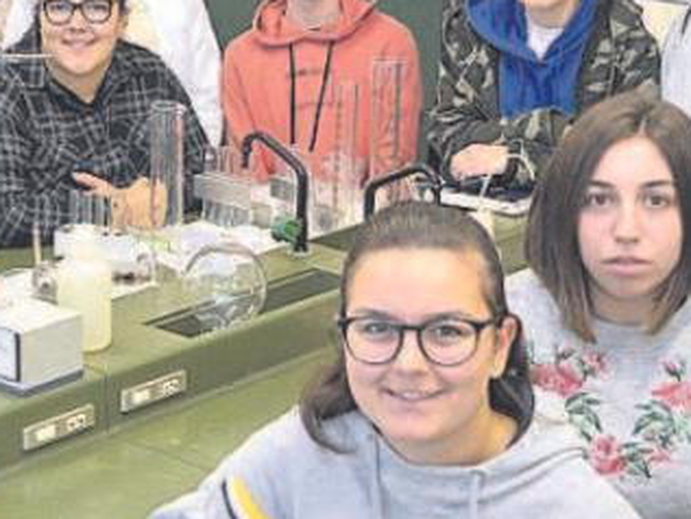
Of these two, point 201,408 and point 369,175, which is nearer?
point 201,408

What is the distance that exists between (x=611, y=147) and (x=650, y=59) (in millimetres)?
1243

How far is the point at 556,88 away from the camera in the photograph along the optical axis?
10.8ft

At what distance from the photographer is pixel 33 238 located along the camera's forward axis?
3.05 metres

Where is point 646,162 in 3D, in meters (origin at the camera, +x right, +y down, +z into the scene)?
(0.35, -0.11, 2.06)

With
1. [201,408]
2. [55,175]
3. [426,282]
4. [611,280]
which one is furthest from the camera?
[55,175]

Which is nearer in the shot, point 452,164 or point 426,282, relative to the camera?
point 426,282

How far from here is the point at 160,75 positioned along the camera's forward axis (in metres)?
3.33

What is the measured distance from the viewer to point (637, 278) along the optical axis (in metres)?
2.08

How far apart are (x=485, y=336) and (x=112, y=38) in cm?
161

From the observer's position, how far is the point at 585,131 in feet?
6.84

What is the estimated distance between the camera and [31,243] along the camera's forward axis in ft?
10.4

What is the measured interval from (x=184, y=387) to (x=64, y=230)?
1.25 ft

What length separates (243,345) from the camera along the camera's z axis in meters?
2.68

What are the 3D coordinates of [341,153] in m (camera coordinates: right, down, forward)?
(-0.01, -0.20, 3.25)

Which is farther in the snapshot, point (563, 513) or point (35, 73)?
point (35, 73)

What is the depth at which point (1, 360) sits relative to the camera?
238cm

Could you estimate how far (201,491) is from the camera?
1949 millimetres

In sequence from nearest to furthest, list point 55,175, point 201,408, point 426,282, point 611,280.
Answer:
point 426,282 < point 611,280 < point 201,408 < point 55,175

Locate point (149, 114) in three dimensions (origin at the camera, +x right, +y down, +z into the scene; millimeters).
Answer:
(-366, -270, 3228)

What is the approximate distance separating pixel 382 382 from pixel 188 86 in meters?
2.06

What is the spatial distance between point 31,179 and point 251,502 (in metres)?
1.43
